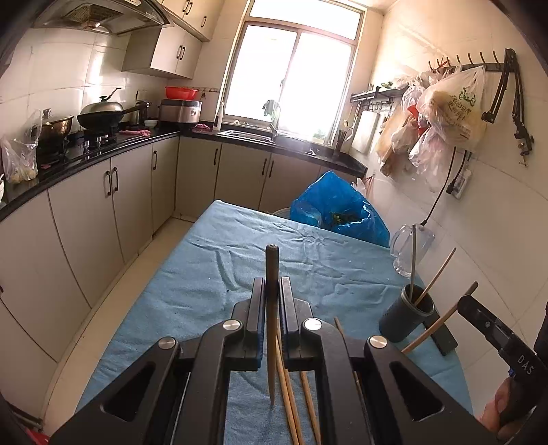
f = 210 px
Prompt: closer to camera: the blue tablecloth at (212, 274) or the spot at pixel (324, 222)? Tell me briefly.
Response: The blue tablecloth at (212, 274), it seems.

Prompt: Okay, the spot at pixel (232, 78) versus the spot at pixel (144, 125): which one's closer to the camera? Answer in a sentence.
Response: The spot at pixel (144, 125) is in front.

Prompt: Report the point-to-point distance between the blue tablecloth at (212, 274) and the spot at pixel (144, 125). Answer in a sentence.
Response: It's about 1.55 m.

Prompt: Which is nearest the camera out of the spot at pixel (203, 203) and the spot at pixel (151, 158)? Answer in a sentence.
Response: It looks like the spot at pixel (151, 158) is nearer.

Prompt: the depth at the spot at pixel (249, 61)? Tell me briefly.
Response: Close to 1.59 m.

